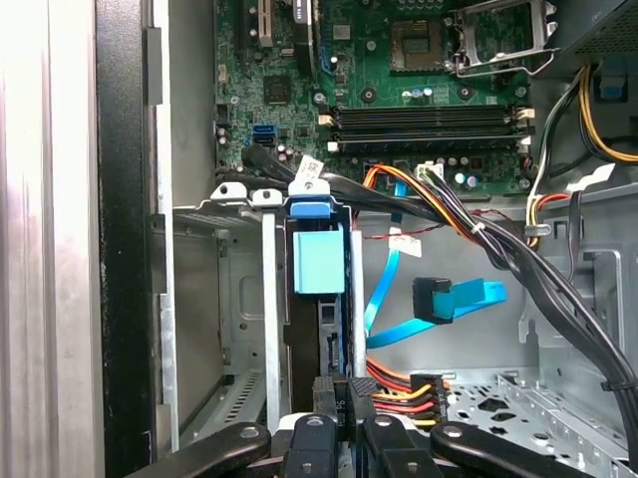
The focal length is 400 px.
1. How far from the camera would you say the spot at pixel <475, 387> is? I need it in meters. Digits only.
0.304
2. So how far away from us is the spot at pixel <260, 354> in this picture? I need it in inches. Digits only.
12.5
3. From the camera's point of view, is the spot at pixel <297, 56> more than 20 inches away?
No
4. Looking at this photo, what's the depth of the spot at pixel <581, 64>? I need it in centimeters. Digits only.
29.0
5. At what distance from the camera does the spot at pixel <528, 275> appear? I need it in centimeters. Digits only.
22.1
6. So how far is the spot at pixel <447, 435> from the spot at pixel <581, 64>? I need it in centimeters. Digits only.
30.8
